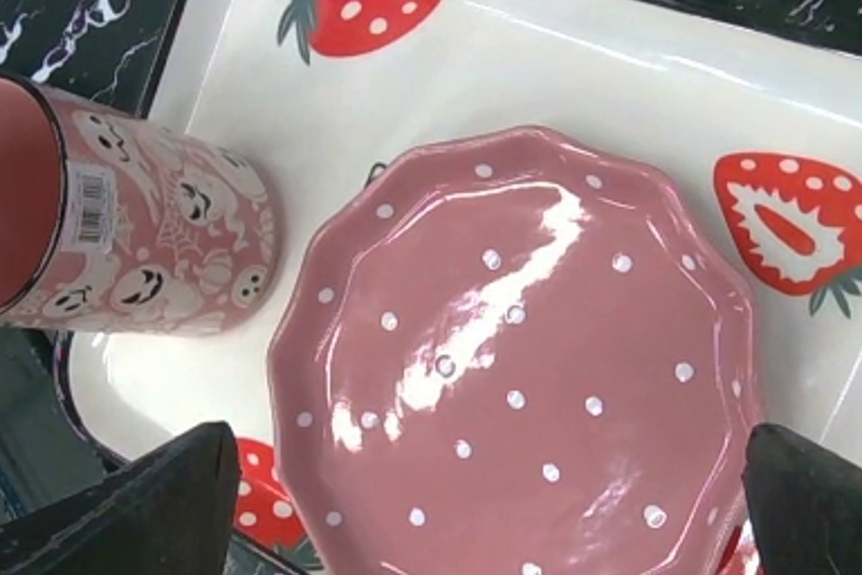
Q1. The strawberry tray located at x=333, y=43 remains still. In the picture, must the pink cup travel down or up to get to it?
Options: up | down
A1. up

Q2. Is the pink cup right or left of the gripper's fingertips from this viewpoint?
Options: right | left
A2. left

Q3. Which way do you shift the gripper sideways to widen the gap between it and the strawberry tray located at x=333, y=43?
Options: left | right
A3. right

